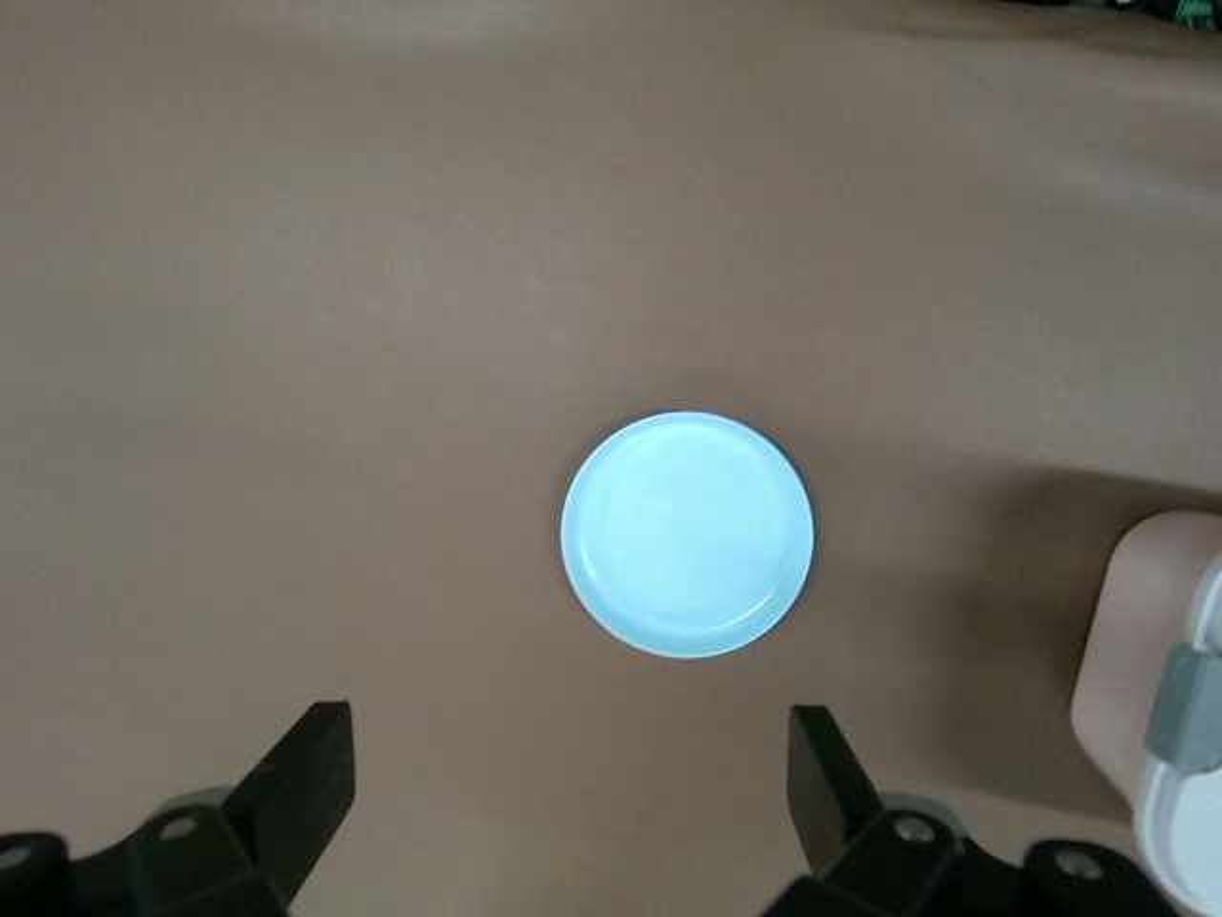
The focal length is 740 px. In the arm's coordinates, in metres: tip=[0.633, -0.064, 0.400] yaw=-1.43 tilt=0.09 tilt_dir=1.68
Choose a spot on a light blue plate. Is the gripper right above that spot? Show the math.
Light blue plate: at (690, 520)
Where the gripper would land: (653, 503)
Gap right in the image ≈ 0.026 m
Gap up in the image ≈ -0.013 m
Image right, in the arm's axes = (cos(yaw), sin(yaw)) = (cos(-1.43), sin(-1.43)) = (0.140, -0.990)
Image up, in the arm's axes = (-sin(yaw), cos(yaw)) = (0.990, 0.140)
Move = gap right × image right + gap up × image up = 0.026 × (0.140, -0.990) + (-0.013) × (0.990, 0.140) = (-0.009, -0.028) m
Goal = tip + move = (0.633, -0.064) + (-0.009, -0.028) = (0.624, -0.092) m
Length of the move = √((-0.009)² + (-0.028)²) = 0.029 m
Lined up (within 0.02 m)? 0.029 ≥ 0.02, so no
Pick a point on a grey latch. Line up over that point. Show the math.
Grey latch: at (1186, 721)
Where the gripper would land: (653, 503)
Gap right in the image ≈ 0.291 m
Gap up in the image ≈ -0.099 m
Image right, in the arm's axes = (cos(yaw), sin(yaw)) = (cos(-1.43), sin(-1.43)) = (0.140, -0.990)
Image up, in the arm's axes = (-sin(yaw), cos(yaw)) = (0.990, 0.140)
Move = gap right × image right + gap up × image up = 0.291 × (0.140, -0.990) + (-0.099) × (0.990, 0.140) = (-0.057, -0.302) m
Goal = tip + move = (0.633, -0.064) + (-0.057, -0.302) = (0.576, -0.366) m
Length of the move = √((-0.057)² + (-0.302)²) = 0.307 m
Lined up before the move (within 0.02 m)? 0.307 ≥ 0.02, so no
